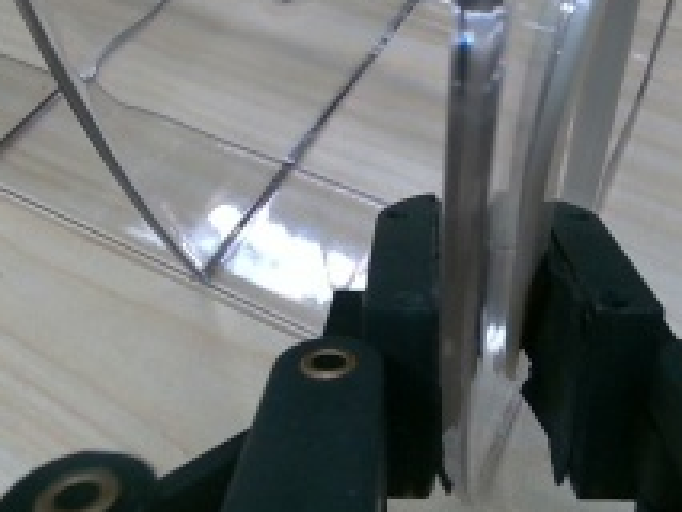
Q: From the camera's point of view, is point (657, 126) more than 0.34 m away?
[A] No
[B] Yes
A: A
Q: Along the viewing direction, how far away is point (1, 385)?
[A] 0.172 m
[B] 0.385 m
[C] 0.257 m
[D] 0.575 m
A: A
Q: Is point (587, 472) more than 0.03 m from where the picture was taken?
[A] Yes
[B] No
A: A
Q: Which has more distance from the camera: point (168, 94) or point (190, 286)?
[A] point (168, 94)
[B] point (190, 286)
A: A
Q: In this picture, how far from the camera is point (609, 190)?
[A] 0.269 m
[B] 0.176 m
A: B
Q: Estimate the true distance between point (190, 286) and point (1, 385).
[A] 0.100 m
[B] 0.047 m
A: B
